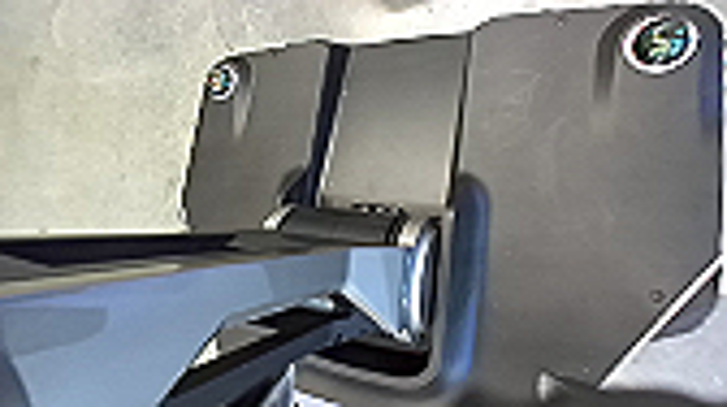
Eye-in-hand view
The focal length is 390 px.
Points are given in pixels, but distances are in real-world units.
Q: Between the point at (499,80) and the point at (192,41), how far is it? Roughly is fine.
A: roughly 0.88 m
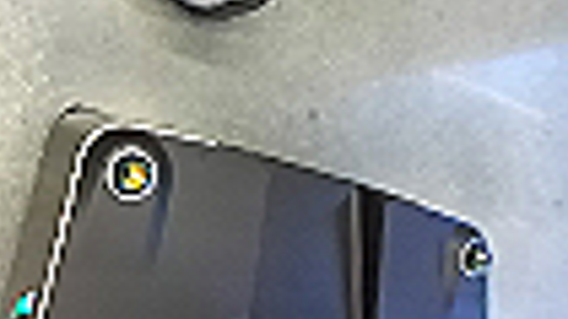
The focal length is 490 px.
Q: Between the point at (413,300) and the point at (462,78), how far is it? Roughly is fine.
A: roughly 0.72 m
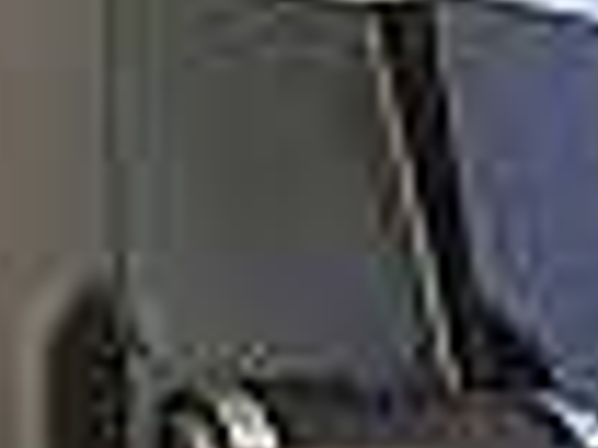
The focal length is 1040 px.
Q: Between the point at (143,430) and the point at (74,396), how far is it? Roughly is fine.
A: roughly 0.04 m
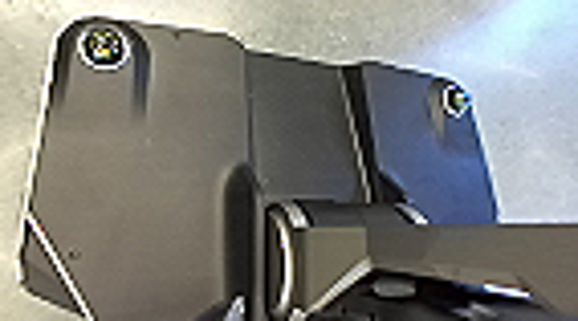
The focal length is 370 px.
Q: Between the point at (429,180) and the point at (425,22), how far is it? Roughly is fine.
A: roughly 0.68 m
